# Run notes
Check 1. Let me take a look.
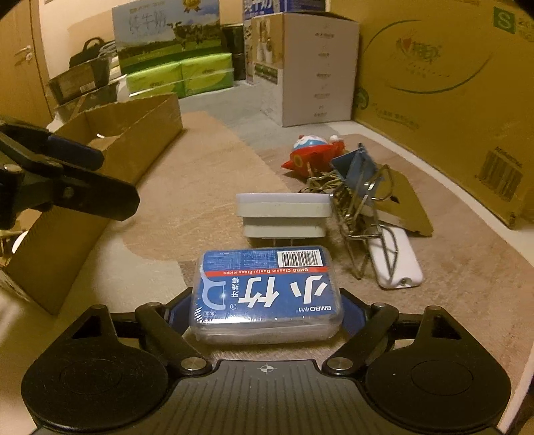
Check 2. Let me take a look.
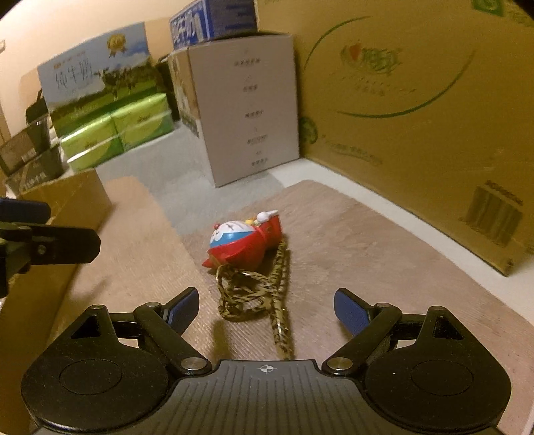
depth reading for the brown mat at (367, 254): 21.2cm
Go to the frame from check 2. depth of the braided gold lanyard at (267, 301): 17.3cm
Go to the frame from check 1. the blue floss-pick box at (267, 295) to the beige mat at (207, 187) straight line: 16.7cm
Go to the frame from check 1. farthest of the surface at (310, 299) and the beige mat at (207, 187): the beige mat at (207, 187)
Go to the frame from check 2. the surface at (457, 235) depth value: 20.2cm
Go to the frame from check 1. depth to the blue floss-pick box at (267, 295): 11.9cm
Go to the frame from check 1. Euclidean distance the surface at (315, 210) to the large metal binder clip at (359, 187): 3.2cm
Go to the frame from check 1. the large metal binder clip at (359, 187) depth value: 14.8cm
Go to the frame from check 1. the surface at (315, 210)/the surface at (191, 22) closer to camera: the surface at (315, 210)
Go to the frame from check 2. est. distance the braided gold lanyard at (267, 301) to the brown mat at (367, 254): 10.3cm
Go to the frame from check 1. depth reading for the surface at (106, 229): 21.3cm
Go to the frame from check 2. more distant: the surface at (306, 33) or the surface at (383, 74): the surface at (306, 33)
